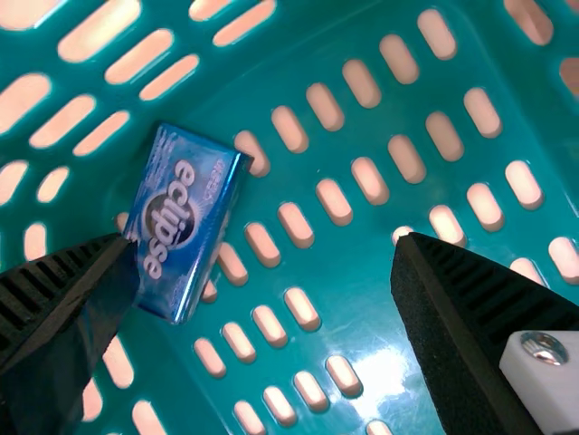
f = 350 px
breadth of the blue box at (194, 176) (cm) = 3.9
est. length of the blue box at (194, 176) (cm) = 7.7
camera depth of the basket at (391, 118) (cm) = 15.2
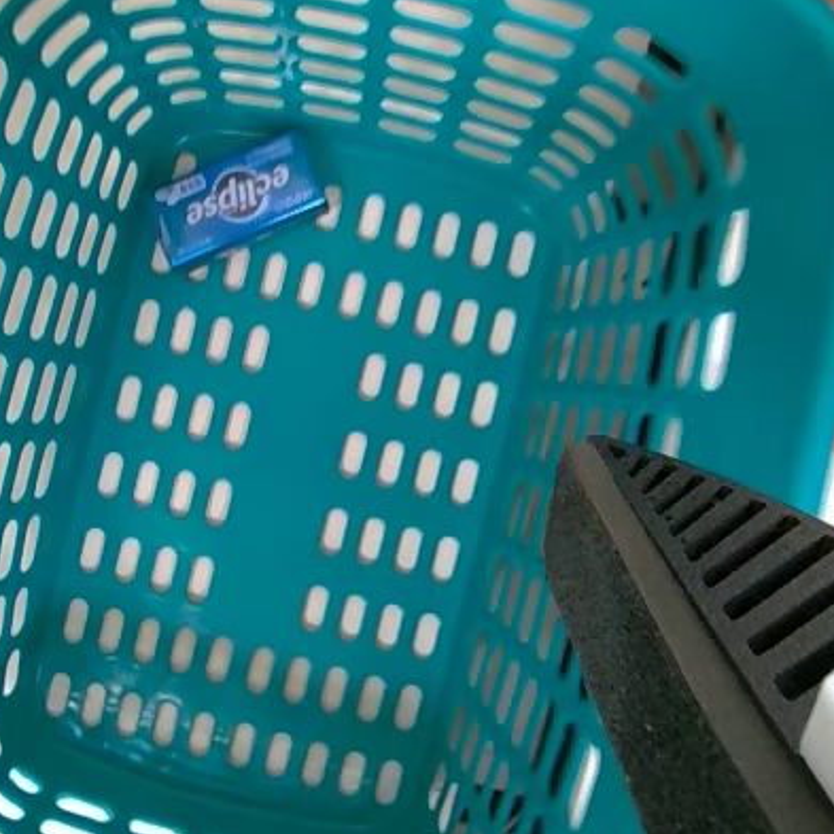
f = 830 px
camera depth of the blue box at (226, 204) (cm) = 37.3
